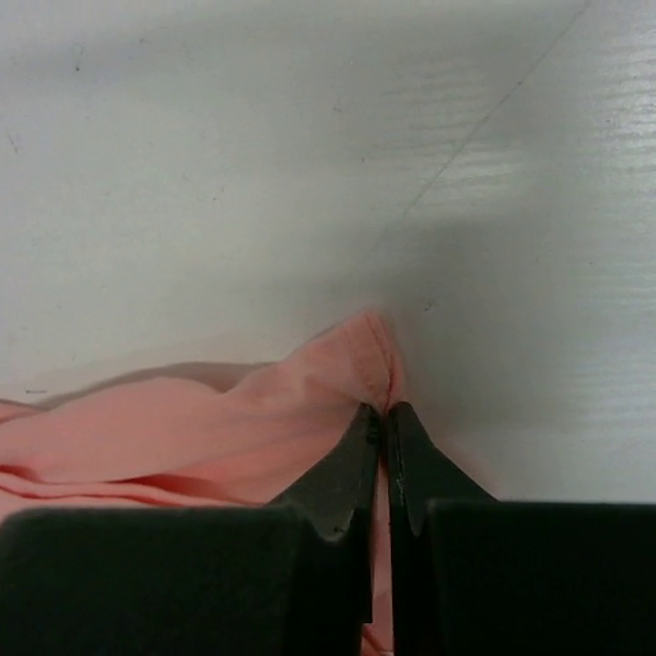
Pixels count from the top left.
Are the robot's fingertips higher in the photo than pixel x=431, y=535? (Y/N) Y.
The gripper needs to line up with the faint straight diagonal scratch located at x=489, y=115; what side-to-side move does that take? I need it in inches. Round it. right: 1
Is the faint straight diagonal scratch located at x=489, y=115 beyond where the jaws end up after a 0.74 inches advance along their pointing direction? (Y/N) Y.
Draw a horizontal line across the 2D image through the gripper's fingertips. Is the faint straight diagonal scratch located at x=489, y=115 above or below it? Above.
